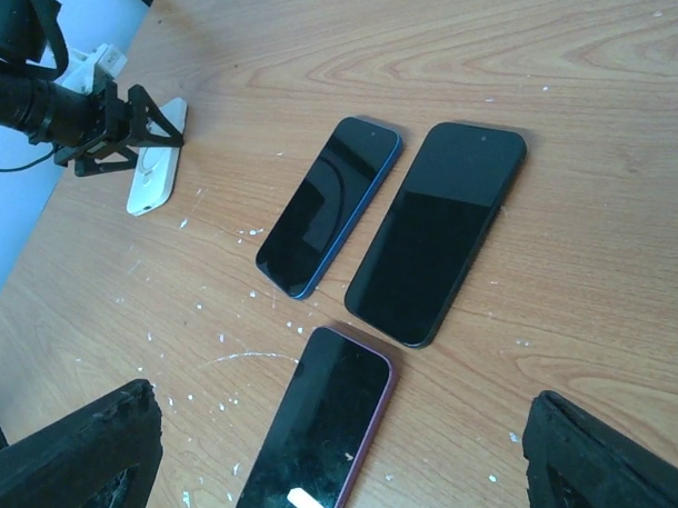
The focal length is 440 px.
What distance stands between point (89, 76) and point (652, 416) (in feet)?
1.811

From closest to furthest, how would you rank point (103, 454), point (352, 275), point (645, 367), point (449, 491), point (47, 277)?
point (103, 454) < point (645, 367) < point (449, 491) < point (352, 275) < point (47, 277)

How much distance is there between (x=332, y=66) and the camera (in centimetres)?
41.1

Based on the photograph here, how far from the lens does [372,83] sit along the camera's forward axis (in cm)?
37.1

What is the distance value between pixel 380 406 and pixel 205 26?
58.3cm

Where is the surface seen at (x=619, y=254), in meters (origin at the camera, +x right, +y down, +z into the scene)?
(0.144, 0.000, 0.220)

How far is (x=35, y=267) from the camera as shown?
658 mm

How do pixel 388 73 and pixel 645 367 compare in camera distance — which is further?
pixel 388 73

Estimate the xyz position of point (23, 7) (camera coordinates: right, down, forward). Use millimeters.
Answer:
(-265, -208, 363)

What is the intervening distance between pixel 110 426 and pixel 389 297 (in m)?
0.218

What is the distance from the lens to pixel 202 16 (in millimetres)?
627

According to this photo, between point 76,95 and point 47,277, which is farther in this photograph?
point 47,277

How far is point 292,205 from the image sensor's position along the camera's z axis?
0.363 meters

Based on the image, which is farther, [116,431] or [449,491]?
[449,491]

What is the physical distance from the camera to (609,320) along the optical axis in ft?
0.699

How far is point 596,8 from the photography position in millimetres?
276

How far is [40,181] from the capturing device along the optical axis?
78.0cm

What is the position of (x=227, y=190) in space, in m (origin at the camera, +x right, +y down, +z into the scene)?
(-0.112, -0.064, 0.437)

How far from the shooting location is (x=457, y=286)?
0.854 feet

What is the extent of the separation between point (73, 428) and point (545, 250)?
0.773ft

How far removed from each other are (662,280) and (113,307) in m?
0.497

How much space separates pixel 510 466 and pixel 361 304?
12.7cm

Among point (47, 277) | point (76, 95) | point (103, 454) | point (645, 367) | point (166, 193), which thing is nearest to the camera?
point (103, 454)
